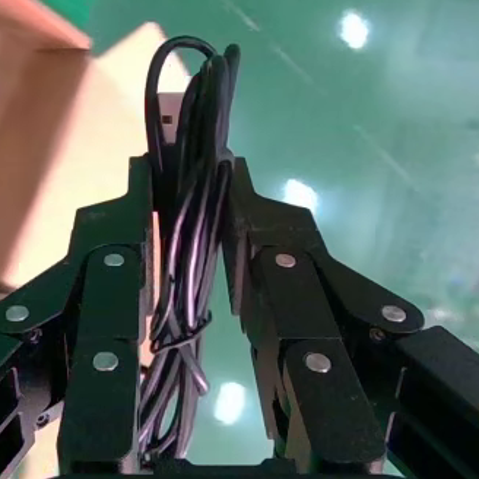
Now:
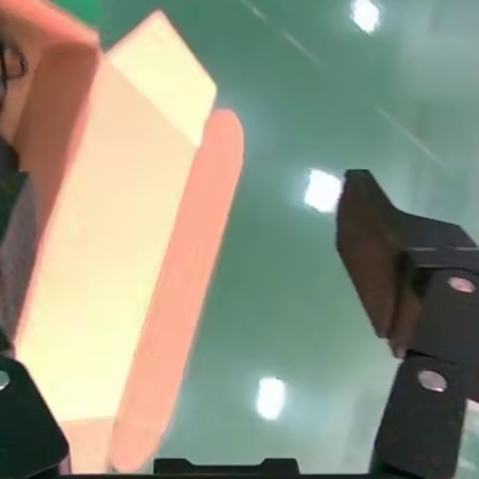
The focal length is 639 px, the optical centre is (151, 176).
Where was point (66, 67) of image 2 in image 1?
[53, 70]
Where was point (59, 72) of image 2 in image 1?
[45, 74]
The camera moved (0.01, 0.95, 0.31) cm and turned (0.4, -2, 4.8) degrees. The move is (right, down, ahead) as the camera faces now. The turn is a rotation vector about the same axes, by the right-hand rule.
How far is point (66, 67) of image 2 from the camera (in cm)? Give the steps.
In image 1: (53, 70)
Lens distortion: small
With the camera's turn undone = (53, 70) rotated by (-0.4, 2, -4.8) degrees = (68, 83)
Shift in y = 83 - 67 = 16 px
Pixels from centre = 83 - 176 = -93 px
Depth = (focal length * move down - pixels from centre * move ahead) / shift = (639 * 0.95 - (-93) * 0.31) / 16 = (607.05 - (-28.83)) / 16 = 635.88 / 16 = 39.7 cm
